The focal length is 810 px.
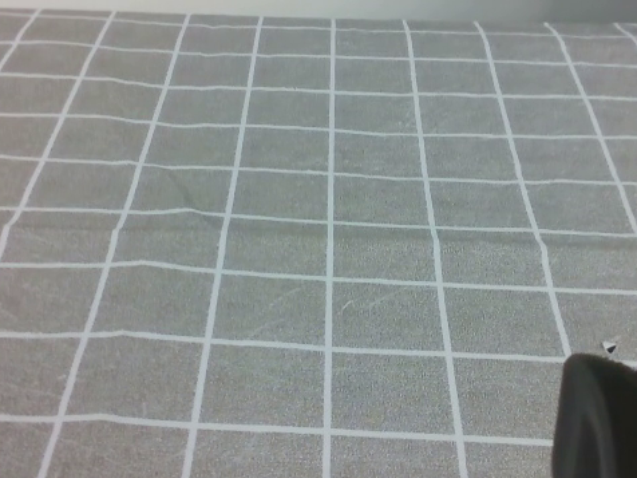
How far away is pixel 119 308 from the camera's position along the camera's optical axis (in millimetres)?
396

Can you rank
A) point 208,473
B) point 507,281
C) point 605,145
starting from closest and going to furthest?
1. point 208,473
2. point 507,281
3. point 605,145

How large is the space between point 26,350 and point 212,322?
8.5 cm

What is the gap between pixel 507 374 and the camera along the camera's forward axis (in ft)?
1.214

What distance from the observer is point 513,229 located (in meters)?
0.449

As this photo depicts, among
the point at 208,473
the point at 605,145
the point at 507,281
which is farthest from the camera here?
the point at 605,145

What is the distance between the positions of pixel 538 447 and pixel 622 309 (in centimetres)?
9.9

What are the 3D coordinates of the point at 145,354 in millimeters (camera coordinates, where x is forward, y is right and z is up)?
(374, -80, -53)

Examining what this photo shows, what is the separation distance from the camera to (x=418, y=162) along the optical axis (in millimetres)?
497

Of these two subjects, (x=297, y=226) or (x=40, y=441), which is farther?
(x=297, y=226)

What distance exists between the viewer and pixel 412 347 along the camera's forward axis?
0.380 metres

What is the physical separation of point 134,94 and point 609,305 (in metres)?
0.331

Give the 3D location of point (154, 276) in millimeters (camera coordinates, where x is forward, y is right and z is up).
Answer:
(414, -84, -19)

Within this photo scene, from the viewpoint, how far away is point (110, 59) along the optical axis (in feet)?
1.906

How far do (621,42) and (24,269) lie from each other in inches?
18.11

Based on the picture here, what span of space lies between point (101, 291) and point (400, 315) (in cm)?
14.9

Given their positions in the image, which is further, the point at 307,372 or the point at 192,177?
the point at 192,177

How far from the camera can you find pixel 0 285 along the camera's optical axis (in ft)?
1.332

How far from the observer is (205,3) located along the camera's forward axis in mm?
700

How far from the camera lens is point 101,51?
588 millimetres

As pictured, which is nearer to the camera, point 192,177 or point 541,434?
point 541,434

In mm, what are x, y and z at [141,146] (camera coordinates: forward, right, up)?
(503, -110, 57)

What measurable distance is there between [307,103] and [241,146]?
0.066m
